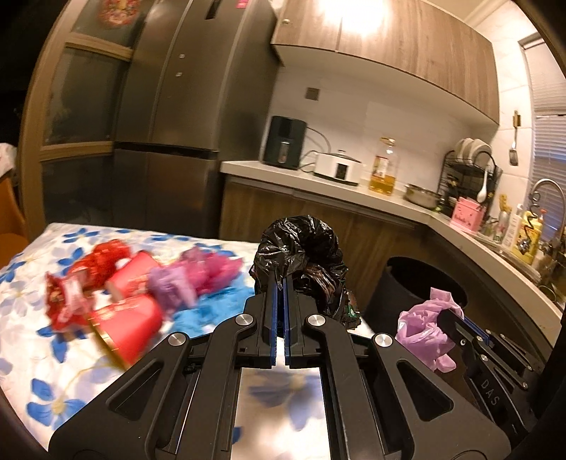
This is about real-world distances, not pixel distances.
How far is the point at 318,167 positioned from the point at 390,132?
631 millimetres

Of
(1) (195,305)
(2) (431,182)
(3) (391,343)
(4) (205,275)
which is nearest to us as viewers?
(3) (391,343)

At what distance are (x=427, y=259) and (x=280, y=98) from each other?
131.9cm

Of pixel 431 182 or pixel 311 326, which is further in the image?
pixel 431 182

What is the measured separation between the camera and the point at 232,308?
28.6 cm

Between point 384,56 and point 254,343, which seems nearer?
point 254,343

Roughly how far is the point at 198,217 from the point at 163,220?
209 millimetres

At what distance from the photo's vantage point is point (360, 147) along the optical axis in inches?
51.28

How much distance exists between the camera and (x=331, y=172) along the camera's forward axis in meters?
1.081

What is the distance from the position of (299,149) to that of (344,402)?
1.269m

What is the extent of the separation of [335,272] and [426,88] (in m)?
1.399

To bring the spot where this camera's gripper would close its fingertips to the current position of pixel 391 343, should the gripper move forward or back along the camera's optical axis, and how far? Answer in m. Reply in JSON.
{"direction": "back", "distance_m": 0.067}

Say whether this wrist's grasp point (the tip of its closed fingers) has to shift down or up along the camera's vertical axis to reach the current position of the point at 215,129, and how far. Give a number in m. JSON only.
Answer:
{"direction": "up", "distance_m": 0.423}

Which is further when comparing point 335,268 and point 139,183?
point 139,183

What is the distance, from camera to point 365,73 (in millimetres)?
1016

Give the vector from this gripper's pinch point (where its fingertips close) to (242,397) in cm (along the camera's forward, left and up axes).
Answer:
(4.4, 4.1, -15.0)

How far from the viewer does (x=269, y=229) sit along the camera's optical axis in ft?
0.505

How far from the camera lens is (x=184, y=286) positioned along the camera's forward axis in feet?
0.818

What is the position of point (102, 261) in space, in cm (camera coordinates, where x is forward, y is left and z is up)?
(23.7, 26.6, -5.4)

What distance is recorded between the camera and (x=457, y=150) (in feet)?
3.230

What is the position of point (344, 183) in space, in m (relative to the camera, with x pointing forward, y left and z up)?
(1.091, -0.334, 0.218)

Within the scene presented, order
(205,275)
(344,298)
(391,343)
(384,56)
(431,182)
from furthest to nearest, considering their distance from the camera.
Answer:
1. (431,182)
2. (384,56)
3. (205,275)
4. (344,298)
5. (391,343)

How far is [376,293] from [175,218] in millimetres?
882

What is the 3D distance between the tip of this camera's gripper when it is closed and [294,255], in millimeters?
18

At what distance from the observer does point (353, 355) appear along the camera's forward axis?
6.0 cm

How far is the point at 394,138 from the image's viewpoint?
48.79 inches

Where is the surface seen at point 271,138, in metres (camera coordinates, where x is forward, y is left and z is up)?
(1.163, 0.056, 0.495)
